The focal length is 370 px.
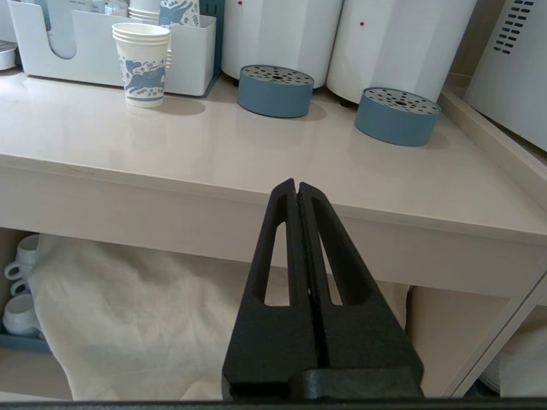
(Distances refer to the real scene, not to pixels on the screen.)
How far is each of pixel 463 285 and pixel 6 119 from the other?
0.577m

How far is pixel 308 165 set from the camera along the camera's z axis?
0.445m

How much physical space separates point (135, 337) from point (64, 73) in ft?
1.487

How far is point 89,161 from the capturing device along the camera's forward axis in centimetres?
37.8

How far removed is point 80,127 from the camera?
44.2cm

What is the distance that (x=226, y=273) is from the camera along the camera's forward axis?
657mm

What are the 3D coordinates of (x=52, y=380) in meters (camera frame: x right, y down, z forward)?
(-0.405, 0.321, 0.666)

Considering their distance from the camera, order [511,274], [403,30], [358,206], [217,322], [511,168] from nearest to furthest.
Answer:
[358,206]
[511,274]
[511,168]
[403,30]
[217,322]

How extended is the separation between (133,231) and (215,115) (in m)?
0.213

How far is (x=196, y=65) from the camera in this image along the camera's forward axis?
1.836ft

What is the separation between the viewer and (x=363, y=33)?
592mm

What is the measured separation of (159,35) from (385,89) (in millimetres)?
354

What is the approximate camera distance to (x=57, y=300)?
64.8 cm

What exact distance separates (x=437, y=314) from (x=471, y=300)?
0.097 meters

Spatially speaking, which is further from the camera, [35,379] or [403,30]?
[35,379]

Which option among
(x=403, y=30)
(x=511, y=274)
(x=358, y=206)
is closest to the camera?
(x=358, y=206)

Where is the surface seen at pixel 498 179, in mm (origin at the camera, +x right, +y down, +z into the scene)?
(294, -33, 492)

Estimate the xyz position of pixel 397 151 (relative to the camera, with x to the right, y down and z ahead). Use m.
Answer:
(0.174, -0.076, 0.525)

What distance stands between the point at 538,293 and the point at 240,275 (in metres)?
0.430

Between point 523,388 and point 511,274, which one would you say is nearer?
point 511,274

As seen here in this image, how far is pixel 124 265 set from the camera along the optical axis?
67.2cm

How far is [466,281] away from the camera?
17.51 inches

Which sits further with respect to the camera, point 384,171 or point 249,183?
point 384,171
